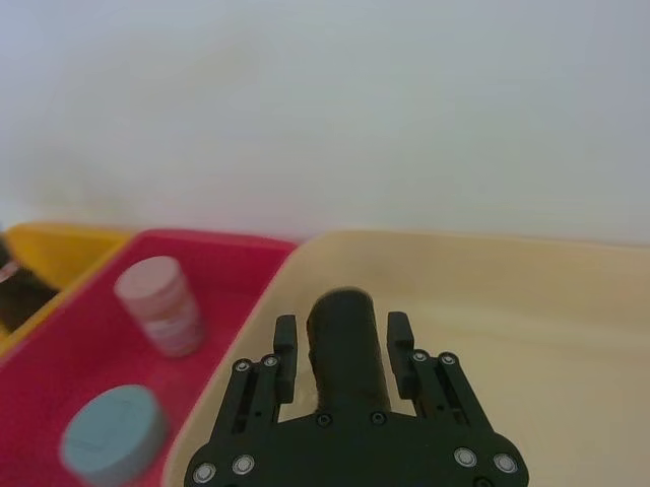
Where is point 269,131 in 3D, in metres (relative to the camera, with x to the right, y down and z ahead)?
(-0.045, -0.089, 0.315)

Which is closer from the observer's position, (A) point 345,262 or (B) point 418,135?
(B) point 418,135

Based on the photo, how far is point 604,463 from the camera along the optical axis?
24.7 cm

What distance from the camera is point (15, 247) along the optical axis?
1.467 feet

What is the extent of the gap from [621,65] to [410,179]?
0.139 meters

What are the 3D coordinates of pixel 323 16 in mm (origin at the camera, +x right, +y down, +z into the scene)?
(-2, -141, 246)

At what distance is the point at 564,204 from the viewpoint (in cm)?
27.6

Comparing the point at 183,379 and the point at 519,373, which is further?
the point at 183,379

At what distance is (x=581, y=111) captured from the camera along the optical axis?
233 millimetres

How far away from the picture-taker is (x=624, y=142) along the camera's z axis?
237mm

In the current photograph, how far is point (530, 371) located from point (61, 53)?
45.2 cm

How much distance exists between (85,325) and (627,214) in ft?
1.404

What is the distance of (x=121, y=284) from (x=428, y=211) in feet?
0.829

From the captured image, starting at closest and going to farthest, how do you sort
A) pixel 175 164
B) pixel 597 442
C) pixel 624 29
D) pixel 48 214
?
1. pixel 624 29
2. pixel 597 442
3. pixel 175 164
4. pixel 48 214

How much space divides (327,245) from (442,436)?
9.81 inches

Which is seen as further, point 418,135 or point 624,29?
point 418,135

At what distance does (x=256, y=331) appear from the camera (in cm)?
27.9

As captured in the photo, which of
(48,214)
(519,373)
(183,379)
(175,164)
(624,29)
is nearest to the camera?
(624,29)

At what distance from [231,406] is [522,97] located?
0.234 metres

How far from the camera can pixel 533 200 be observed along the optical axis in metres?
0.282

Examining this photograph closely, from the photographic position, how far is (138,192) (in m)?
0.404

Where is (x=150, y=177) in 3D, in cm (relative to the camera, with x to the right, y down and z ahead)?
(-17.1, -6.5, 38.7)

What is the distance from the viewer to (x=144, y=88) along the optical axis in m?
0.325
